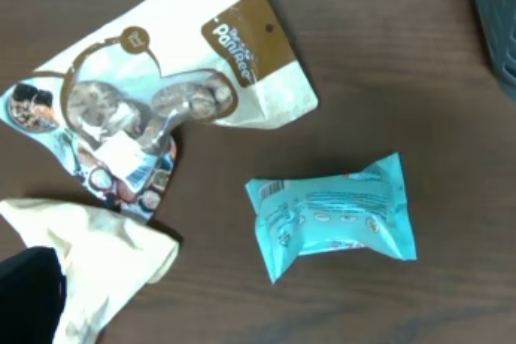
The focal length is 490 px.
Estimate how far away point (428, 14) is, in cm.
46.6
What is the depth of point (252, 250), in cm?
38.3
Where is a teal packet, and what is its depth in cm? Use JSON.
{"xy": [336, 213], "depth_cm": 34.4}
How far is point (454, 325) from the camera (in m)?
0.337
